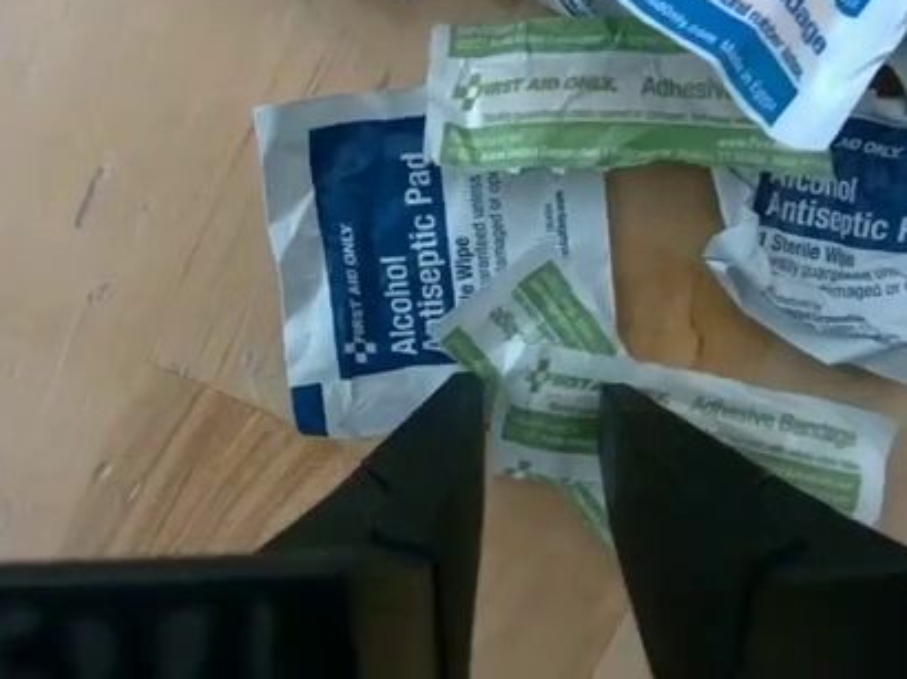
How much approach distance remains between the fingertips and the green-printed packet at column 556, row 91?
Something like 0.8 cm.
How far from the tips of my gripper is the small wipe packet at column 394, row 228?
About 3.6 cm straight-line.
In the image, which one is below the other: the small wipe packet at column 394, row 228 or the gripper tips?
The gripper tips appear below the small wipe packet at column 394, row 228 in the image.
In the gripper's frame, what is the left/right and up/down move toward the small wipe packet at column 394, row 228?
Move 2.3 cm to the left and 2.7 cm up.
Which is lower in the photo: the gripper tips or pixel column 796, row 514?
In the photo, pixel column 796, row 514 appears lower than the gripper tips.
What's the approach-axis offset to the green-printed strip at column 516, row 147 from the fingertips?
0.6 cm or so.
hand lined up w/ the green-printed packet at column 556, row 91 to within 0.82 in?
No.
